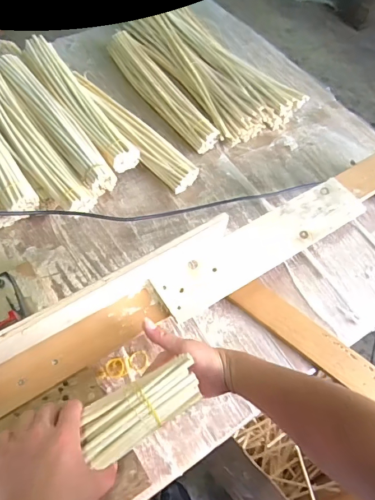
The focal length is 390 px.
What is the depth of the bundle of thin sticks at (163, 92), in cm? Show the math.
Edges: (111, 39), (211, 149)
True size ≈ 34.3 cm
Size in the image = √((211 - 111)² + (149 - 39)²) = 149 px
Depth = focal length × true size / size in the image = 390 × 34.3 / 149 = 89.8 cm
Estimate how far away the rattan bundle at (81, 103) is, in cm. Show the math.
Edges: (27, 39), (134, 168)
True size ≈ 34.2 cm
Size in the image = √((134 - 27)² + (168 - 39)²) = 168 px
Depth = focal length × true size / size in the image = 390 × 34.2 / 168 = 79.4 cm
